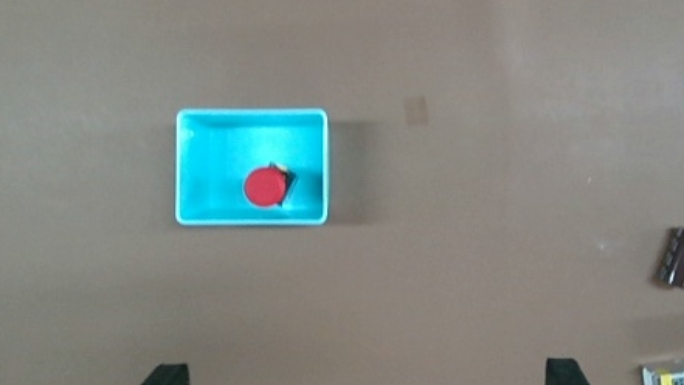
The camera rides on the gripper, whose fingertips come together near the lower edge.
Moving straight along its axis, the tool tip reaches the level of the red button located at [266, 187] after 39.3cm.
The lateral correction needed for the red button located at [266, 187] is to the left.
